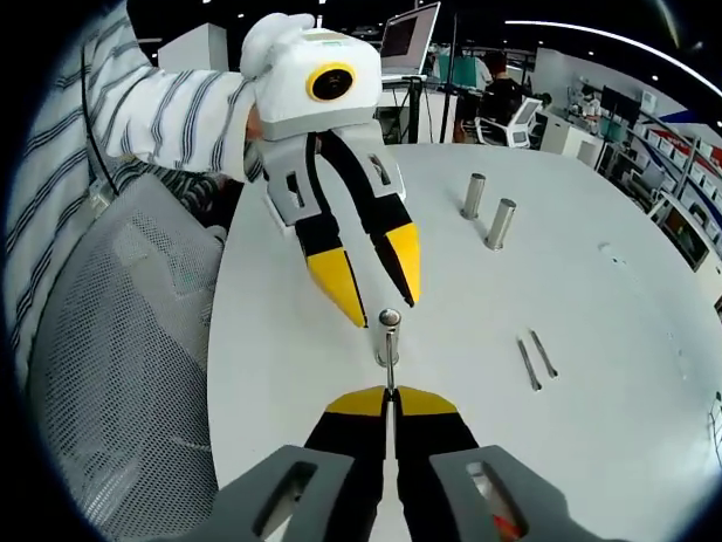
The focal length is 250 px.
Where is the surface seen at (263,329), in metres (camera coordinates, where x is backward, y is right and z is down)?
(-0.216, -0.092, 0.054)

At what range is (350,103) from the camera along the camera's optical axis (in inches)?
4.83

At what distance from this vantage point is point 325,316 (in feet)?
0.73

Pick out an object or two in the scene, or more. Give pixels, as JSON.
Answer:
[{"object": "mesh chair", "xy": [107, 377]}]

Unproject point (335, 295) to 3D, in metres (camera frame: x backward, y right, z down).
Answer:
(-0.133, -0.014, 0.013)

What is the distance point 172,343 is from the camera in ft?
0.65

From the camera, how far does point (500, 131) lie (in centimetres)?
156.7

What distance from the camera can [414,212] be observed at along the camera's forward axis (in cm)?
33.4

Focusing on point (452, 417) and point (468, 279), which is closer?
point (452, 417)

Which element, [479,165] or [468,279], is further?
[479,165]

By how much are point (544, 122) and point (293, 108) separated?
3723mm

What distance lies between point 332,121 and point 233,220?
28.6cm

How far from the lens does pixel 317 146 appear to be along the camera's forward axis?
6.55 inches

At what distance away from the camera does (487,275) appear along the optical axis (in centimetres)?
24.7

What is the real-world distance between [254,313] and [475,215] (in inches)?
12.02

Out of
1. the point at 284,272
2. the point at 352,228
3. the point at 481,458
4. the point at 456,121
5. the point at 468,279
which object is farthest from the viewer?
the point at 456,121

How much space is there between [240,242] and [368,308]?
204 millimetres

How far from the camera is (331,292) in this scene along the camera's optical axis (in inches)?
5.21
